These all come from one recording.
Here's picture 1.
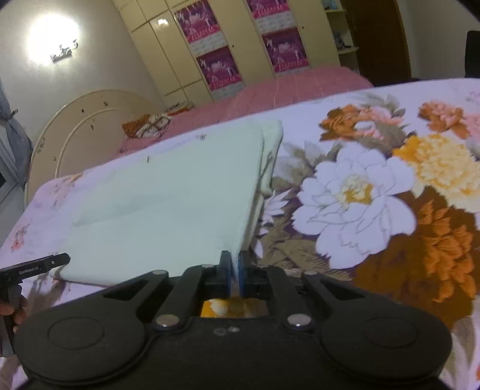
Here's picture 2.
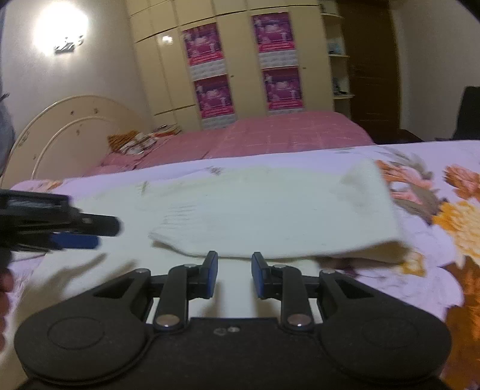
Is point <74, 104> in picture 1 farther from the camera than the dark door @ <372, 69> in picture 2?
No.
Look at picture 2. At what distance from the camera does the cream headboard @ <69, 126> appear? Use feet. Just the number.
4.0
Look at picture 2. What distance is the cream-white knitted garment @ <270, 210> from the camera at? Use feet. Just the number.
0.8
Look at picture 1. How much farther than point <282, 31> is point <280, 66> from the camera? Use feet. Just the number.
0.9
